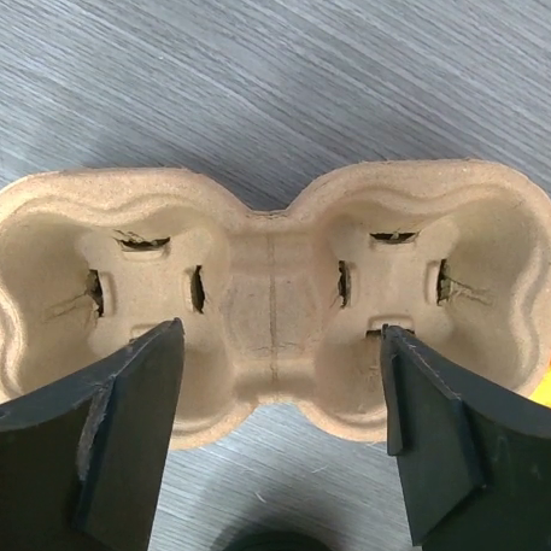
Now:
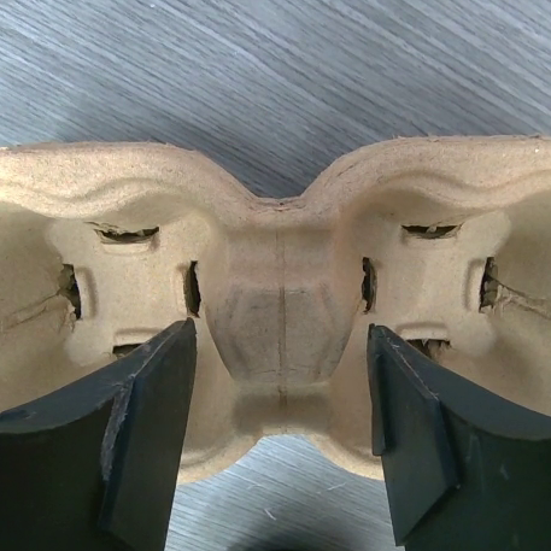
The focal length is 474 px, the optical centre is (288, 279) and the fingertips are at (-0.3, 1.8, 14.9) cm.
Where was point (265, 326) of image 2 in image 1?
[260, 310]
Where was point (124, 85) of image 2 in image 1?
[137, 121]
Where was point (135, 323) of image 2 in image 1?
[149, 319]
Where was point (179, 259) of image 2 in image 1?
[186, 264]
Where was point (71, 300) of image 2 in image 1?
[95, 300]
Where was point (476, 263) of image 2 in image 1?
[432, 264]
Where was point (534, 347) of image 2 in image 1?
[481, 330]
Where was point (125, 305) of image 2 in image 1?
[141, 304]
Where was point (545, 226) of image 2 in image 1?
[483, 231]
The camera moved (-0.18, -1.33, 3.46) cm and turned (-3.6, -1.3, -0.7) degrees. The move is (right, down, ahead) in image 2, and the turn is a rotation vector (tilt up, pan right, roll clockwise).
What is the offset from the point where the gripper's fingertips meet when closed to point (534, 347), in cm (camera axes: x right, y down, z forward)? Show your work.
Match in image 1: (481, 330)
Lens distortion: small
Corrected for the turn = (481, 330) rotated by (3.6, 1.3, 0.7) degrees = (492, 303)
Disparity in y = 303 - 347 = -44 px
Pixels from centre = 303 - 279 = 24 px
Depth = (focal length × move down - pixels from centre × move ahead) / disparity = (474 × (-1.33) - 24 × 3.46) / (-44) = (-630.42 - 83.04) / (-44) = -713.46 / (-44) = 16.2 cm
Right of the camera = (x - centre x) × depth / focal length = (534 - 288) × 16.2 / 474 = 8.4 cm
Down from the camera = (y - centre y) × depth / focal length = (347 - 279) × 16.2 / 474 = 2.3 cm
From the fingertips = (right, down, depth) - fingertips = (8.4, 2.3, 16.2) - (-0.3, 1.8, 14.9) = (8.7, 0.5, 1.3) cm
Would the fingertips close on that exact spot? no
